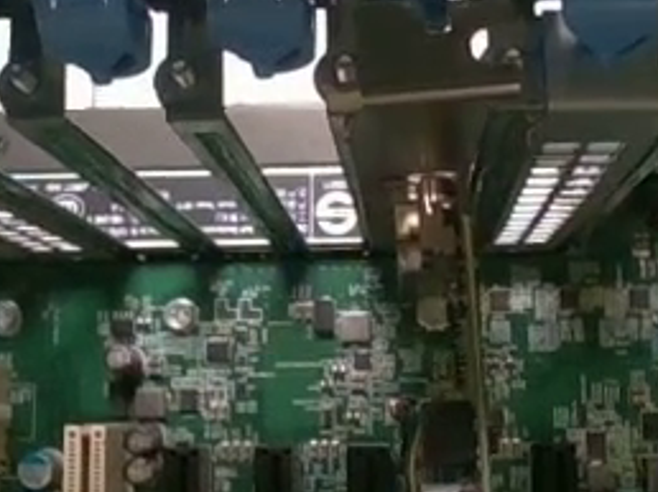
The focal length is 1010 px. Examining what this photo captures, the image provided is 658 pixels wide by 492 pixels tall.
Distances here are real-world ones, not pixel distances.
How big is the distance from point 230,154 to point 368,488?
102 millimetres

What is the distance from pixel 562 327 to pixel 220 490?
0.09 meters

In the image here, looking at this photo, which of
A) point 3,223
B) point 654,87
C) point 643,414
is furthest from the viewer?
point 643,414

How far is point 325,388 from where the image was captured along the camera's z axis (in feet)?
0.75

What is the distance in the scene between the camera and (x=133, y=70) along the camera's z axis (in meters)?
0.12

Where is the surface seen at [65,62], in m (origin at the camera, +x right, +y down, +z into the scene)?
(-0.031, -0.022, 0.121)

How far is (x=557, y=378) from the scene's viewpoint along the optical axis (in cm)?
22.4

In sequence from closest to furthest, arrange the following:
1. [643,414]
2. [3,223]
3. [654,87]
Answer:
[654,87] → [3,223] → [643,414]

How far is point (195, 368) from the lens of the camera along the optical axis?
23.1 cm

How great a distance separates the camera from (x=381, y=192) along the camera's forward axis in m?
0.17

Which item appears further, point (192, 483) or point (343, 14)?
point (192, 483)

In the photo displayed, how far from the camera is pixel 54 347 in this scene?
0.768ft

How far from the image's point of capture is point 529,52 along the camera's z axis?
123 millimetres

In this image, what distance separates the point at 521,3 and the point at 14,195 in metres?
0.09

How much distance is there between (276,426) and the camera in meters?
0.23

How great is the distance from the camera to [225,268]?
23.4 centimetres

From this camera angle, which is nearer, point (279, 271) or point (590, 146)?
point (590, 146)

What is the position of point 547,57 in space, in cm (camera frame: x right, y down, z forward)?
(2.7, -2.3, 12.3)

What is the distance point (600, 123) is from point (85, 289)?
14.3 centimetres

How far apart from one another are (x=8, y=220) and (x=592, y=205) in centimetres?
10.9

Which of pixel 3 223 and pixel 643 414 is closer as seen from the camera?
pixel 3 223

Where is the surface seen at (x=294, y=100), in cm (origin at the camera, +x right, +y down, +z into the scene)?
(-0.4, -1.8, 12.8)
